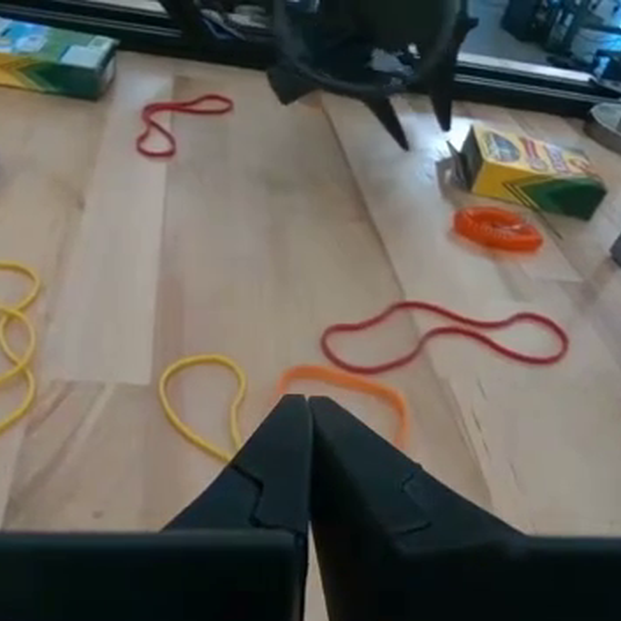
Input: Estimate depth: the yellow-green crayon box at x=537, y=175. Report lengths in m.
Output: 0.42
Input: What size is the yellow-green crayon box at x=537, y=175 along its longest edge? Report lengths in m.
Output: 0.11
